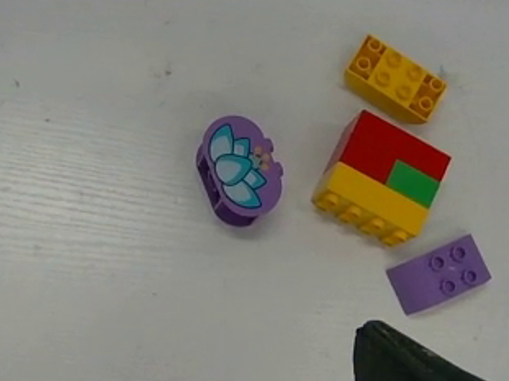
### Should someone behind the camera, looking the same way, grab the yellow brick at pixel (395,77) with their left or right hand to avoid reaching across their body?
Right

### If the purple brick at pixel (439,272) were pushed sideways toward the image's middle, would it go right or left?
Left

